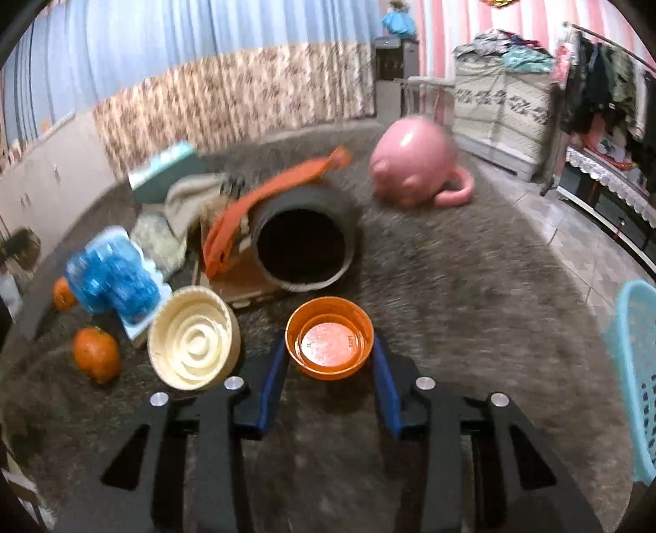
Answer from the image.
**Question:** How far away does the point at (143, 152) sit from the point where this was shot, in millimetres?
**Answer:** 1657 millimetres.

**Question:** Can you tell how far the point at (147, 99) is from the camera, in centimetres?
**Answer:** 139.1 centimetres.

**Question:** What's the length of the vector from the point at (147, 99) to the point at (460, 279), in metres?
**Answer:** 2.455 metres.

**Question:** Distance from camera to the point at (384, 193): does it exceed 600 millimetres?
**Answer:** No.

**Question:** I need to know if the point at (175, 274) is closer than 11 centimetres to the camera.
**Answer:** No.

